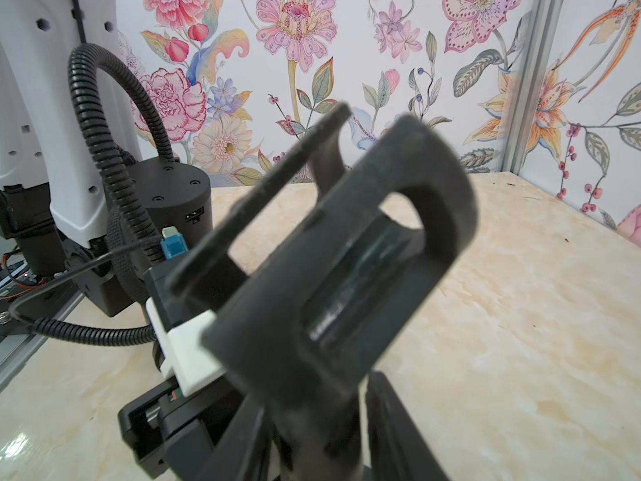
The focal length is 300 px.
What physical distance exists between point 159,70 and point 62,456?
584 millimetres

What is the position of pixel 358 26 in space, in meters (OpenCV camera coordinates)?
(0.071, -0.376, 0.549)

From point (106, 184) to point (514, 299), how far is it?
0.373m

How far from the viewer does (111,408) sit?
9.94 inches

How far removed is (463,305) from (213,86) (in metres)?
0.569

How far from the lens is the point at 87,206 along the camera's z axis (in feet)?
0.681

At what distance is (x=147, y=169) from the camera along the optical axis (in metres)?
0.216

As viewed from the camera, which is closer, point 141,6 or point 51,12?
point 51,12

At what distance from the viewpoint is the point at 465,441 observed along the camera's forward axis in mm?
223

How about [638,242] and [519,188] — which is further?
[519,188]

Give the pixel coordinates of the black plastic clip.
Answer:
(337, 260)

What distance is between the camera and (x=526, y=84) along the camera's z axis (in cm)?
58.2

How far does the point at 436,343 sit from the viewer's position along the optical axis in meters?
0.291

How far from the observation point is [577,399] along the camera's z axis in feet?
0.796

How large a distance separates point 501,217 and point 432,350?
0.296 m

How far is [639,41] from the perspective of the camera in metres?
0.403

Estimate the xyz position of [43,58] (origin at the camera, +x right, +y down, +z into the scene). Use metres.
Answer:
(-0.163, -0.100, 0.172)

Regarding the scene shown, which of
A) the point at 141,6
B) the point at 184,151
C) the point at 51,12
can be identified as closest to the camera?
the point at 51,12
